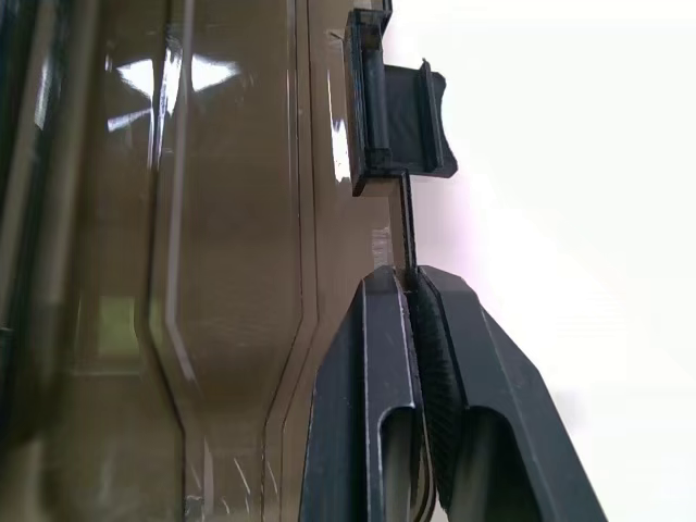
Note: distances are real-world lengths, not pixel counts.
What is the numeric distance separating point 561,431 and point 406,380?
22 mm

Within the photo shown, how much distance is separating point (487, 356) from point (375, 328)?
0.018 metres

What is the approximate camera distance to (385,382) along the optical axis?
6.2cm

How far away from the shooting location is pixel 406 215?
0.099 metres

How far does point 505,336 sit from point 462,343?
10mm

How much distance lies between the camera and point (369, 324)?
0.233ft

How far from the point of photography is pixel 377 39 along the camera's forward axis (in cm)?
10.8

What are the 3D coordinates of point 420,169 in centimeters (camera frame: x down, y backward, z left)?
(-2.1, -9.8, -1.8)

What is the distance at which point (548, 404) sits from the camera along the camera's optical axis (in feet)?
0.201

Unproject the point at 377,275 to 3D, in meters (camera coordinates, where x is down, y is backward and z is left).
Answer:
(0.003, -0.087, -0.007)

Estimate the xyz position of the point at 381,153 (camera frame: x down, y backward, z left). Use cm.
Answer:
(-2.4, -9.6, -0.9)

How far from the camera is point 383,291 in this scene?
7.9 centimetres

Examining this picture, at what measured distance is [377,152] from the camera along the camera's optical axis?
0.096 metres

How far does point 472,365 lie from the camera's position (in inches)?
2.44

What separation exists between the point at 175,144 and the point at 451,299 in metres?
0.091

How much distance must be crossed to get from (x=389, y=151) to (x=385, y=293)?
35 mm

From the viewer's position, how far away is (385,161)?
96 mm
